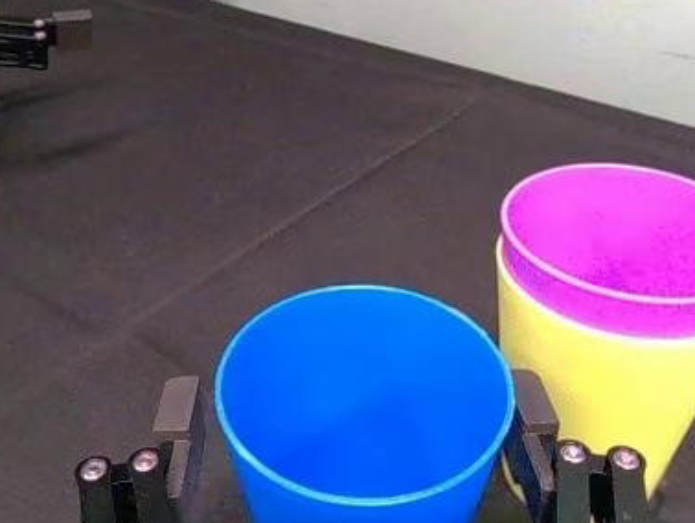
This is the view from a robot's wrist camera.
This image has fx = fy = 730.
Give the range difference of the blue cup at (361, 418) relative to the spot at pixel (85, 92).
-11.2 inches
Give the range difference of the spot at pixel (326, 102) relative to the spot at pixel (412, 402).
11.0 inches
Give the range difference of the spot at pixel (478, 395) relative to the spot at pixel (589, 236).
-1.7 inches
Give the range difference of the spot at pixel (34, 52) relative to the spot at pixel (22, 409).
3.0 inches
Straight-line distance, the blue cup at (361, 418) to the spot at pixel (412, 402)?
0.7 inches
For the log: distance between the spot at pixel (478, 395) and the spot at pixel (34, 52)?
10.7 inches
